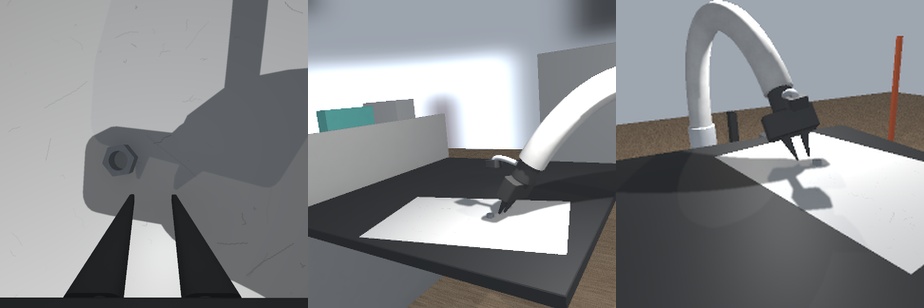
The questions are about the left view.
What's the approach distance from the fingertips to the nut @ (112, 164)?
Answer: Only counting the approach direction, the nut @ (112, 164) is forward of the fingertip plane by 17 mm.
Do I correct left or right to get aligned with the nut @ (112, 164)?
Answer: From the hand's current position, the nut @ (112, 164) is to the left.
